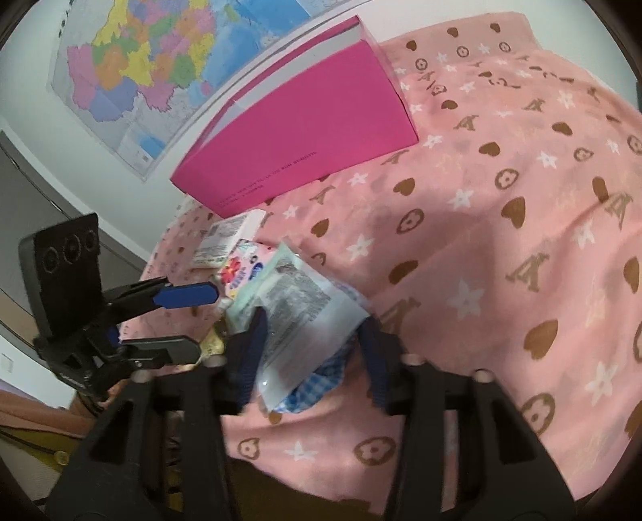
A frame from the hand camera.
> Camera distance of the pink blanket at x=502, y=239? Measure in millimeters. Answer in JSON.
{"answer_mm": 107}
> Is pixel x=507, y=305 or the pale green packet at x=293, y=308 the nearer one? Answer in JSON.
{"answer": "pixel x=507, y=305"}
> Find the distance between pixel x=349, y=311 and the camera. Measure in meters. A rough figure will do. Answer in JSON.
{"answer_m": 0.11}
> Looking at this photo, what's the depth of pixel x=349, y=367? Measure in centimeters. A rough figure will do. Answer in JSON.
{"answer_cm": 13}
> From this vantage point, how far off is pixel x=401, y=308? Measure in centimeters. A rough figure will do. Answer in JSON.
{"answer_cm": 13}
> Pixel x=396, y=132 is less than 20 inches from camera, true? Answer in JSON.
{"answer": true}
